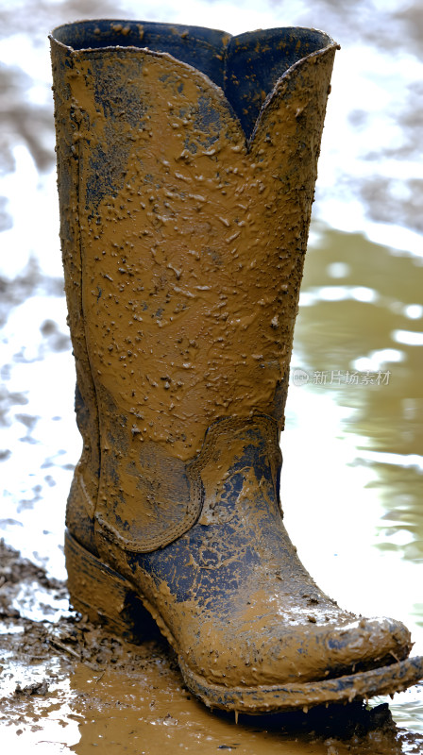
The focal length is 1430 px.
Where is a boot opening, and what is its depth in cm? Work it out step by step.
Pixel: (210, 54)
Endpoints: (55, 29), (330, 44)
Apparent span = √((330 - 55)² + (44 - 29)²) = 275 px
True span ≈ 15.7 cm
Depth = focal length × true span / apparent span = 1430 × 15.7 / 275 = 81.6 cm
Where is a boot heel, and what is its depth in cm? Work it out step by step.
Pixel: (106, 595)
Endpoints: (64, 545), (146, 639)
Apparent span = √((146 - 64)² + (639 - 545)²) = 125 px
True span ≈ 7.2 cm
Depth = focal length × true span / apparent span = 1430 × 7.2 / 125 = 82.4 cm
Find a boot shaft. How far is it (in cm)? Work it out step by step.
Pixel: (180, 237)
Endpoints: (143, 546), (203, 29)
Apparent span = √((203 - 143)² + (546 - 29)²) = 520 px
True span ≈ 28.0 cm
Depth = focal length × true span / apparent span = 1430 × 28.0 / 520 = 77.0 cm
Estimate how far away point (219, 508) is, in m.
0.778
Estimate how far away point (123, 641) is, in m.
0.818
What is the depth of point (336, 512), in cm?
101.3
